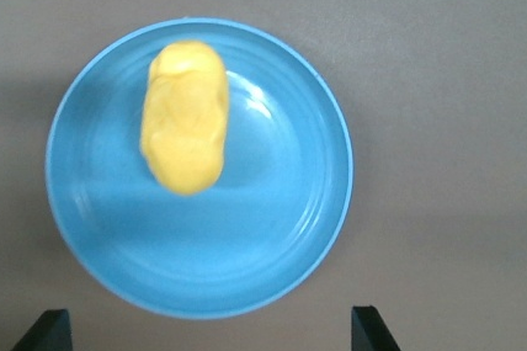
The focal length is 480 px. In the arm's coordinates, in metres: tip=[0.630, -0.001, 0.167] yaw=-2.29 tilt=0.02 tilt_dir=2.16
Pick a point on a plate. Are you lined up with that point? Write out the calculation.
Plate: pixel (217, 253)
Going straight down, the gripper lands at: (225, 198)
Offset right in the picture ≈ -0.006 m
Offset up in the picture ≈ -0.039 m
Picture right, in the arm's axes = (cos(yaw), sin(yaw)) = (cos(-2.29), sin(-2.29)) = (-0.659, -0.752)
Picture up, in the arm's axes = (-sin(yaw), cos(yaw)) = (0.752, -0.659)
Move = offset right * picture right + offset up * picture up = -0.006 * (-0.659, -0.752) + (-0.039) * (0.752, -0.659) = (-0.025, 0.030) m
Target = tip + move = (0.630, -0.001) + (-0.025, 0.030) = (0.605, 0.029) m
Distance to move = sqrt((-0.025)^2 + 0.030^2) = 0.039 m
Lined up (within 0.02 m)? 0.039 >= 0.02, so no
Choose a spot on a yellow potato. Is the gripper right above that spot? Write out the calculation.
Yellow potato: pixel (186, 101)
Going straight down, the gripper lands at: (225, 198)
Offset right in the picture ≈ -0.019 m
Offset up in the picture ≈ 0.069 m
Picture right, in the arm's axes = (cos(yaw), sin(yaw)) = (cos(-2.29), sin(-2.29)) = (-0.659, -0.752)
Picture up, in the arm's axes = (-sin(yaw), cos(yaw)) = (0.752, -0.659)
Move = offset right * picture right + offset up * picture up = -0.019 * (-0.659, -0.752) + 0.069 * (0.752, -0.659) = (0.064, -0.031) m
Target = tip + move = (0.630, -0.001) + (0.064, -0.031) = (0.694, -0.032) m
Distance to move = sqrt(0.064^2 + (-0.031)^2) = 0.071 m
Lined up (within 0.02 m)? 0.071 >= 0.02, so no
